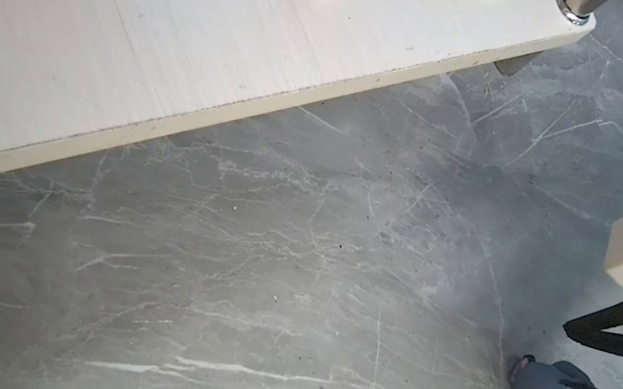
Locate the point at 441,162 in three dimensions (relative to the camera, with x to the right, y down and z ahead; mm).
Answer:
(92, -21, 339)

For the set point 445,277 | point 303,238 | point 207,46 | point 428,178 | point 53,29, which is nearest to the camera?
point 53,29

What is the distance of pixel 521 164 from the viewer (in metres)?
0.371

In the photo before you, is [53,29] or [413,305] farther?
[413,305]

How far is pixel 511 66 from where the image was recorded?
39.1 centimetres

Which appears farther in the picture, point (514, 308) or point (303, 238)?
point (514, 308)

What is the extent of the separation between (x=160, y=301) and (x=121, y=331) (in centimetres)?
2.2

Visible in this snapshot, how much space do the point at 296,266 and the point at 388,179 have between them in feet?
0.295

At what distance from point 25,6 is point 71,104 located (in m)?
0.041

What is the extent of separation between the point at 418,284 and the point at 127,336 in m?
0.174

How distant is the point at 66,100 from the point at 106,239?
0.074 metres

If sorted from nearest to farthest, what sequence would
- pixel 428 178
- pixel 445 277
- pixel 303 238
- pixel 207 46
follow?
1. pixel 207 46
2. pixel 303 238
3. pixel 445 277
4. pixel 428 178

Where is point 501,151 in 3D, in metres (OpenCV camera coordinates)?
(0.146, -0.030, 0.367)

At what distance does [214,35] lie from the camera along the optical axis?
219 millimetres

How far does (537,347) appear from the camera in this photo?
32.0 centimetres

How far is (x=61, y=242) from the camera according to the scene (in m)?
0.225

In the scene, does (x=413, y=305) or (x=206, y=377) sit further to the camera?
(x=413, y=305)

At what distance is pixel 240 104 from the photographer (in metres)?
0.215

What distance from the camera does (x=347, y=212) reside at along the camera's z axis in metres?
0.294

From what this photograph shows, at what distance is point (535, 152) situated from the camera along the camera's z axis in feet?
1.253

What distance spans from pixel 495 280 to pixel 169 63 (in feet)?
0.812

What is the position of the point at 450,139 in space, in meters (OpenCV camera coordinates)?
(0.102, -0.037, 0.349)

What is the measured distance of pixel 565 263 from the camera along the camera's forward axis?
1.167 feet
